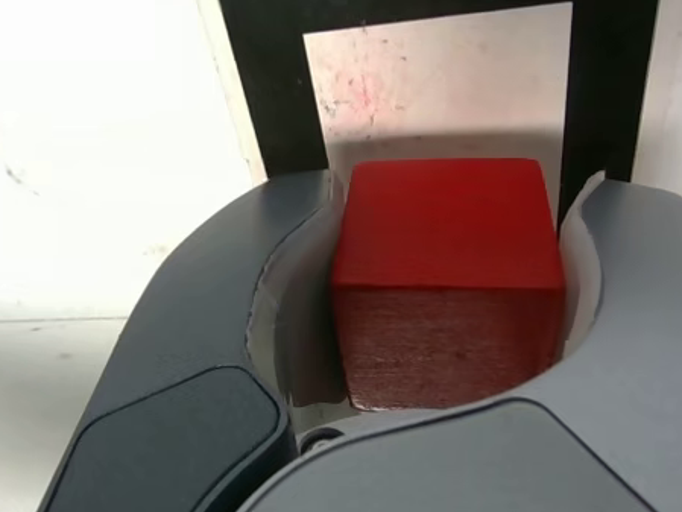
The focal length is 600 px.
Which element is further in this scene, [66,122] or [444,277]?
[66,122]

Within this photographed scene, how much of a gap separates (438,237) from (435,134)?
4.6cm

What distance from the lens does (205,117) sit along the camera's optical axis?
15.6 cm

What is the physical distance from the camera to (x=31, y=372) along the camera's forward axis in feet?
0.789

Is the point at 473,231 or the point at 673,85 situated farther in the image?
the point at 673,85

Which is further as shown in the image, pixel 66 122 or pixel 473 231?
pixel 66 122

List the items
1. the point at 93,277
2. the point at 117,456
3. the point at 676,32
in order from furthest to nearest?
the point at 93,277 > the point at 676,32 > the point at 117,456

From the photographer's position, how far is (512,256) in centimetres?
11.1

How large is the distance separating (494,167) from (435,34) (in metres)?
0.035

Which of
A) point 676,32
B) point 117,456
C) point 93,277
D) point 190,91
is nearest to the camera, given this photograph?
point 117,456

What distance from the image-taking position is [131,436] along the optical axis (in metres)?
0.070

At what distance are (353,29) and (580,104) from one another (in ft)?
0.192

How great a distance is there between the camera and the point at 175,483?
65 millimetres

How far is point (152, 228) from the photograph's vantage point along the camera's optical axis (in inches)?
7.23

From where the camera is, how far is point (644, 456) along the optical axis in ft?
0.188

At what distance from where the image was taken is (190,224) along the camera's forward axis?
18.1cm

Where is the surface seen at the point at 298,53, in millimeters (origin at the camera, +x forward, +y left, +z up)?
(142, 10, 49)

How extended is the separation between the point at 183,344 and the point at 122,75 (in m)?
0.097

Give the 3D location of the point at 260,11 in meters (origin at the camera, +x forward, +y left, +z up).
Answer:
(0.136, 0.019, 0.057)

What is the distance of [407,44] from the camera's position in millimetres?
138

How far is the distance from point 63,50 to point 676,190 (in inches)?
6.45

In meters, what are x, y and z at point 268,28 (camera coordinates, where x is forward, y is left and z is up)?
(0.139, 0.017, 0.054)
